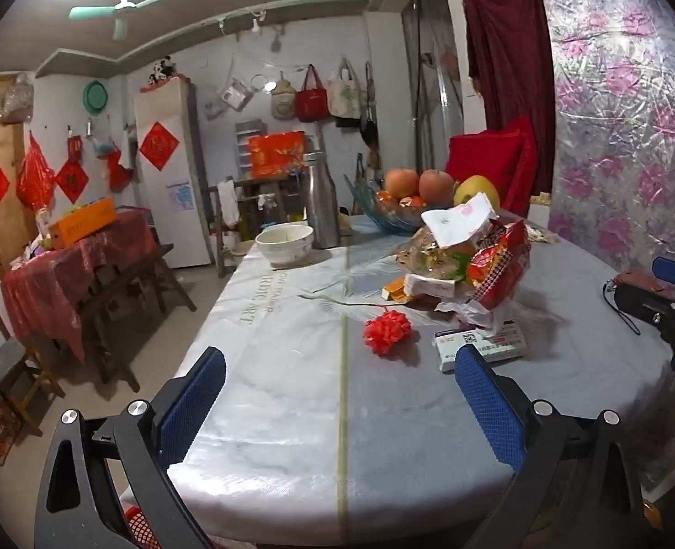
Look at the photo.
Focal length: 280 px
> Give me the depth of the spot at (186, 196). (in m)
2.08 metres
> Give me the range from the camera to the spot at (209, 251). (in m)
2.33 metres
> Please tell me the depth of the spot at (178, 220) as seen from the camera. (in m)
2.18 metres
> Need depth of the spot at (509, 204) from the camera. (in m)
0.89 metres
